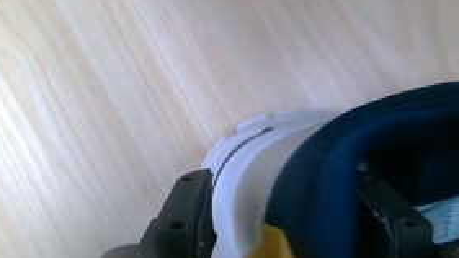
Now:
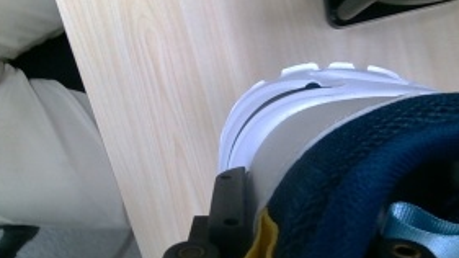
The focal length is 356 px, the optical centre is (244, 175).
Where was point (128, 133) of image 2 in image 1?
[7, 253]
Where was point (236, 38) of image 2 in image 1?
[166, 23]
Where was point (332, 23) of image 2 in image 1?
out of view
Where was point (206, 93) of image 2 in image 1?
[137, 141]
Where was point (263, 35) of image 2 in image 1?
[217, 3]
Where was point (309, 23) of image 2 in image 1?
out of view
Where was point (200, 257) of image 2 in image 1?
on the gripper
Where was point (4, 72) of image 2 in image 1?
out of view
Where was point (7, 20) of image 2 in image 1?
out of view
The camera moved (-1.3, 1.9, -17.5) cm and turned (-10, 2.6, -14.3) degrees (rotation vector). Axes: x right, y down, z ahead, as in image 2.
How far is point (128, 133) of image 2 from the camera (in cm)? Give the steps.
Same point in image 1: (7, 253)
Lens distortion: small
Without the rotation = (7, 253) rotated by (10, -2.6, 14.3) degrees = (-19, 128)
Parallax in x = -19 - 128 = -147 px
Pixels from centre = -19 - 244 = -263 px
Depth = (focal length * move right - pixels from centre * move ahead) / parallax = (356 * (-1.3) - (-263) * (-17.5)) / (-147) = (-462.8 - 4602.5) / (-147) = -5065.3 / (-147) = 34.5 cm
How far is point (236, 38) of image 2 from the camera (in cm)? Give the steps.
Same point in image 1: (166, 23)
Lens distortion: small
Without the rotation = (166, 23) rotated by (10, -2.6, 14.3) degrees = (193, -78)
Parallax in y = -78 - 38 = -116 px
Pixels from centre = -78 - 175 = -253 px
Depth = (focal length * move down - pixels from centre * move ahead) / parallax = (356 * 1.9 - (-253) * (-17.5)) / (-116) = (676.4 - 4427.5) / (-116) = -3751.1 / (-116) = 32.3 cm
